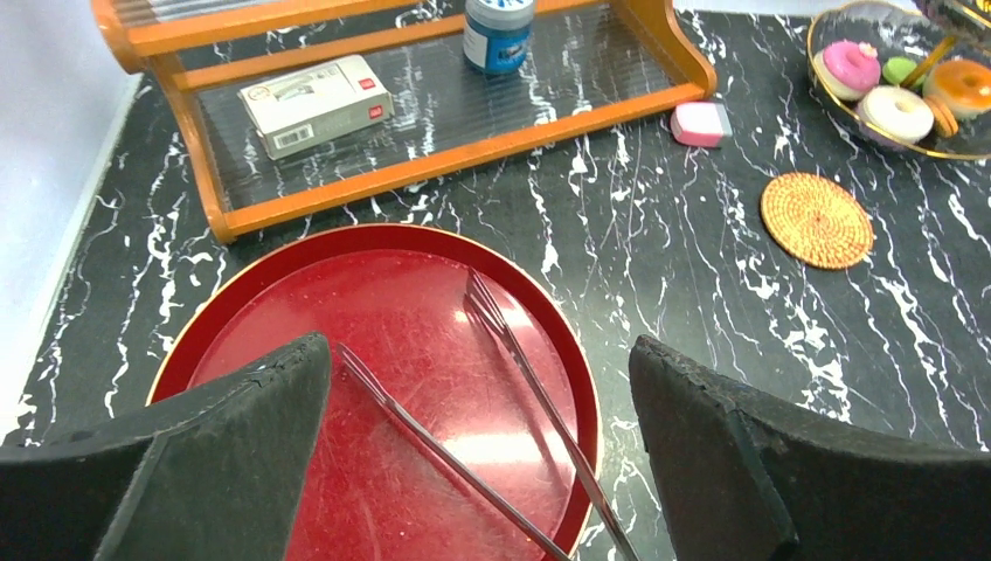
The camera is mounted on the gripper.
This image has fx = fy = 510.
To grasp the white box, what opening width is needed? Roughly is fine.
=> The white box: about 0.06 m.
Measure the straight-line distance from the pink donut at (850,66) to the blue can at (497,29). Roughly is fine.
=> Approximately 0.39 m.
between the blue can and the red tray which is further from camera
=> My answer is the blue can.
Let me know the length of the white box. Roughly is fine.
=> Somewhere around 0.11 m.
